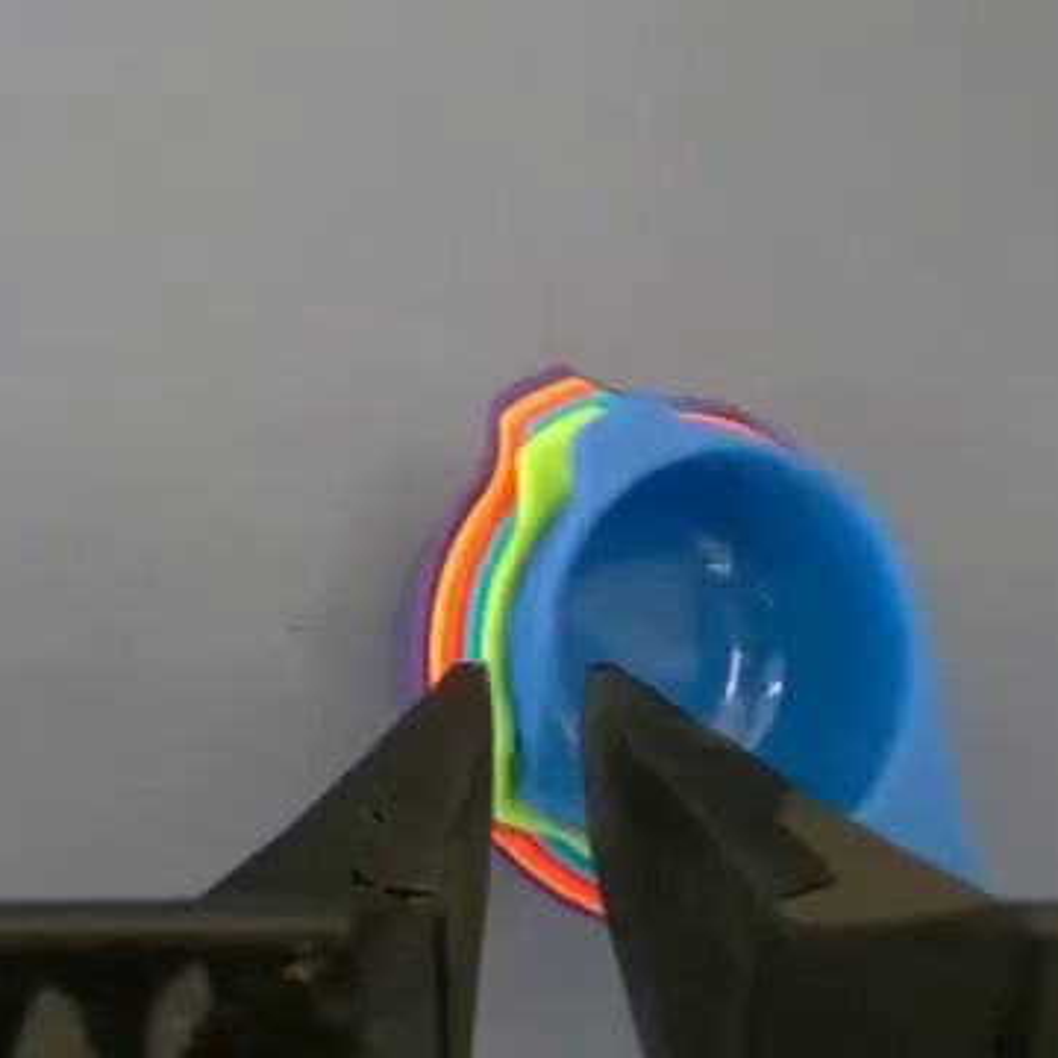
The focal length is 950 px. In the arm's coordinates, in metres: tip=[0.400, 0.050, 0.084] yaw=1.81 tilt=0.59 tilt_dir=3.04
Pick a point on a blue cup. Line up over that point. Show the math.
Blue cup: at (739, 615)
Going straight down, the gripper lands at: (517, 705)
Error right in the picture ≈ 0.047 m
Error up in the picture ≈ 0.015 m
Picture right, in the arm's axes = (cos(yaw), sin(yaw)) = (cos(1.81), sin(1.81)) = (-0.237, 0.972)
Picture up, in the arm's axes = (-sin(yaw), cos(yaw)) = (-0.972, -0.237)
Move = error right * picture right + error up * picture up = 0.047 * (-0.237, 0.972) + 0.015 * (-0.972, -0.237) = (-0.026, 0.042) m
Target = tip + move = (0.400, 0.050) + (-0.026, 0.042) = (0.374, 0.092) m
Length of the move = sqrt((-0.026)^2 + 0.042^2) = 0.049 m
Already lined up (within 0.02 m)? 0.049 >= 0.02, so no
